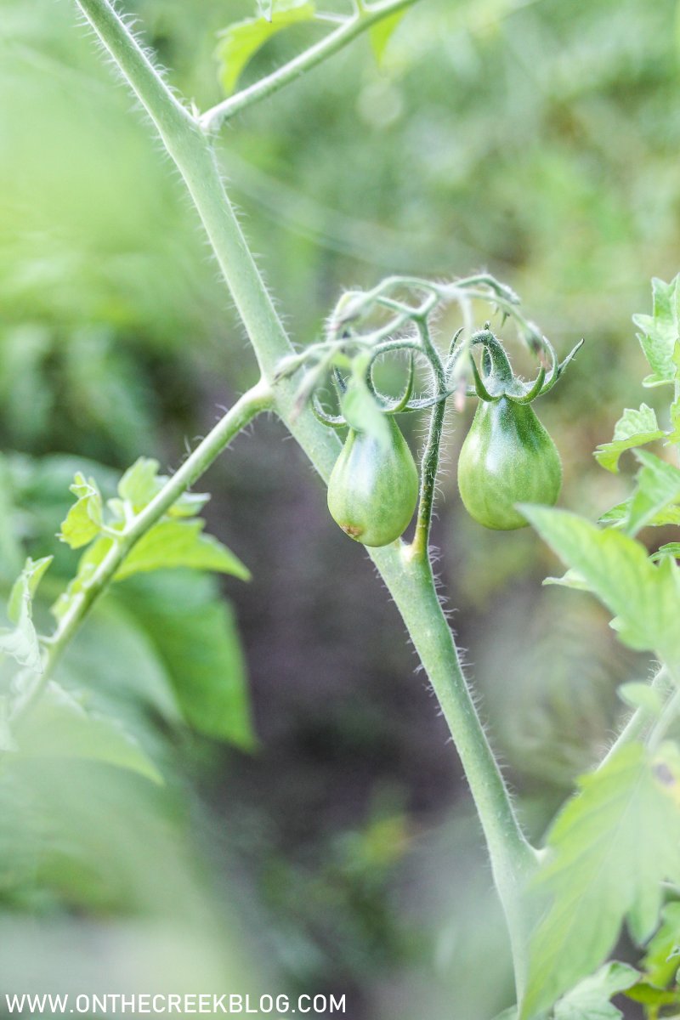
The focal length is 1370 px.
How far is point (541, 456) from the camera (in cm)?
30.7
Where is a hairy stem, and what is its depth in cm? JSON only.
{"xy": [141, 529], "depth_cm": 34.7}
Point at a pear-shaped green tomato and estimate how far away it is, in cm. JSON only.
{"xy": [507, 464], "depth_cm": 30.3}
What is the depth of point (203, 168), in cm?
32.1
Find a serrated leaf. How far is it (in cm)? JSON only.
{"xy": [169, 551], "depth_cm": 39.4}
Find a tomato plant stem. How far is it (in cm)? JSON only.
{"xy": [429, 450], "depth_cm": 30.0}
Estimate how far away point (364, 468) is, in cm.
29.4
